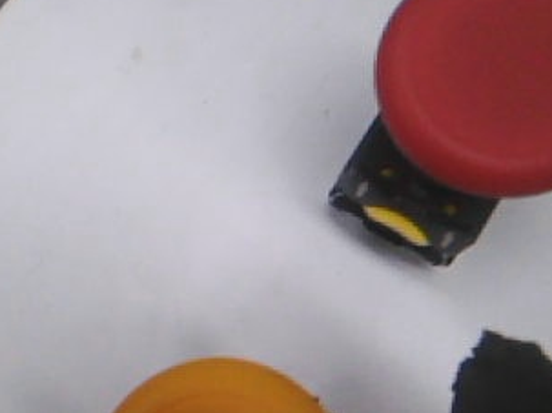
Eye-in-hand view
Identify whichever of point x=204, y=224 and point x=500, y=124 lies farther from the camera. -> point x=204, y=224
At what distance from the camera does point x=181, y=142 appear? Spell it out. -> eight inches
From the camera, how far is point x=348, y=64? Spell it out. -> nine inches
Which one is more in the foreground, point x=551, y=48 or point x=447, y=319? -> point x=551, y=48
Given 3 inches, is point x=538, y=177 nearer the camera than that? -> no
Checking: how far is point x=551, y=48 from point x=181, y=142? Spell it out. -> four inches
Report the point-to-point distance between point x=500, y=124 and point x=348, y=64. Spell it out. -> three inches
